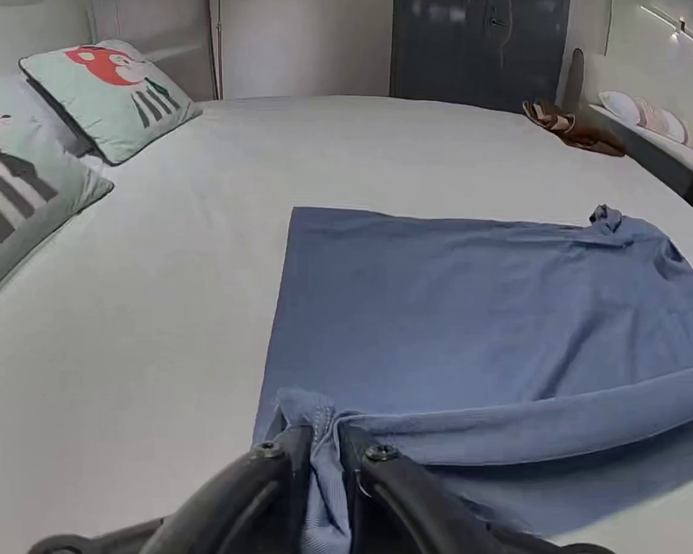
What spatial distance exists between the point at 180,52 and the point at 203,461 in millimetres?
2371

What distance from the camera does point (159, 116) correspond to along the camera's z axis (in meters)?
0.722

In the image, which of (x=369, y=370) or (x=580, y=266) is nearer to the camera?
(x=369, y=370)

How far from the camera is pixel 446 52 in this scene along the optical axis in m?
2.225

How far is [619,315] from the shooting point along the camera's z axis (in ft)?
0.962

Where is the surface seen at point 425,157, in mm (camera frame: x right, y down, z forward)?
(150, -226, 612)

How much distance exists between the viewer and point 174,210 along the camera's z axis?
0.445m

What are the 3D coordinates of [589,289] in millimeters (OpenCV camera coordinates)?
(275, 12, 325)

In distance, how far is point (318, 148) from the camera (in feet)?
2.065

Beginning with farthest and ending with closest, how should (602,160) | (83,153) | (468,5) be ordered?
(468,5) → (602,160) → (83,153)

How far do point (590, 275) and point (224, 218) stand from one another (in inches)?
18.25

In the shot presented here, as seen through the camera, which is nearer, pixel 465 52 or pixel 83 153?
pixel 83 153

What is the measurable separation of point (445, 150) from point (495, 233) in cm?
31.3

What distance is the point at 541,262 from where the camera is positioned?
362 millimetres

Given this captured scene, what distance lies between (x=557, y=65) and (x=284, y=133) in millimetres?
2818

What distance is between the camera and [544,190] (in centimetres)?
53.5

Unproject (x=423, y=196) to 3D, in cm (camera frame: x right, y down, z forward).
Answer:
(11.2, -11.7, 48.0)

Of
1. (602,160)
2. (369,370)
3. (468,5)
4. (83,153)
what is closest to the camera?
(369,370)

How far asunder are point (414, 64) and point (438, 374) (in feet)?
8.917

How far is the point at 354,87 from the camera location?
241.5 centimetres

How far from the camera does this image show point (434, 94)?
2.453 m

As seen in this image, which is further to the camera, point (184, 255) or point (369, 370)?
point (184, 255)

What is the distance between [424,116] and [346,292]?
2.474 ft
